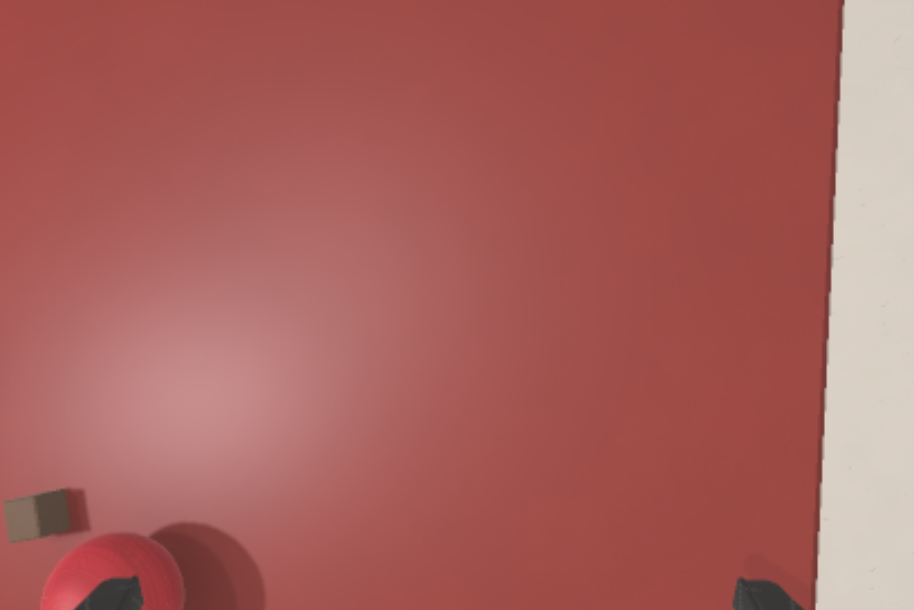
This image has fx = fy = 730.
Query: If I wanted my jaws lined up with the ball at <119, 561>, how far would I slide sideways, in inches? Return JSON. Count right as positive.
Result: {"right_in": -4.9}
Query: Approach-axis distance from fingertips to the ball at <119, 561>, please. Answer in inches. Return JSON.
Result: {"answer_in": 5.7}
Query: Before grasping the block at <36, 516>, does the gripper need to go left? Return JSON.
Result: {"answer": true}
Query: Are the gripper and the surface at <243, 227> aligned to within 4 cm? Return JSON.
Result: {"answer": false}
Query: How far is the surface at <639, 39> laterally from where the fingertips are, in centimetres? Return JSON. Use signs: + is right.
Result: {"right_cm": 7.6}
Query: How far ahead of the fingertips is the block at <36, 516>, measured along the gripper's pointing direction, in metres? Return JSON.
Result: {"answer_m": 0.185}
